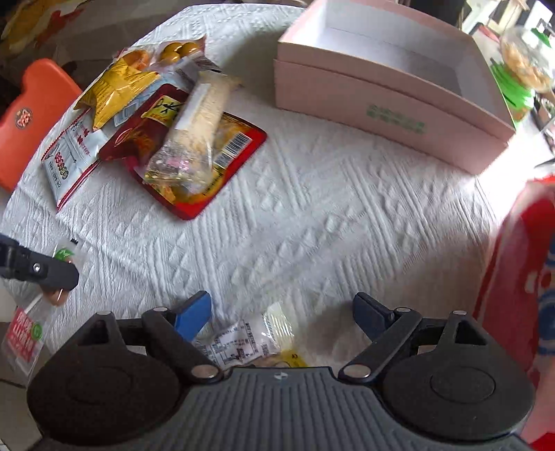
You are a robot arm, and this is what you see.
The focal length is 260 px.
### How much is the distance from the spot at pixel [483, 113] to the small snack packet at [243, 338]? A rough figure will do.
228 mm

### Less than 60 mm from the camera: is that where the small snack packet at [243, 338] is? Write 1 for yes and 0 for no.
0

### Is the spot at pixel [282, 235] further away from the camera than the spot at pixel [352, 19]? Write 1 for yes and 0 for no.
0

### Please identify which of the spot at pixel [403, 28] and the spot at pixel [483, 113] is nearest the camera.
the spot at pixel [483, 113]

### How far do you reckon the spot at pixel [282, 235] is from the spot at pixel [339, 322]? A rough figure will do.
68 mm

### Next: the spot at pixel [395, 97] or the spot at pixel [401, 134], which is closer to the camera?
the spot at pixel [395, 97]

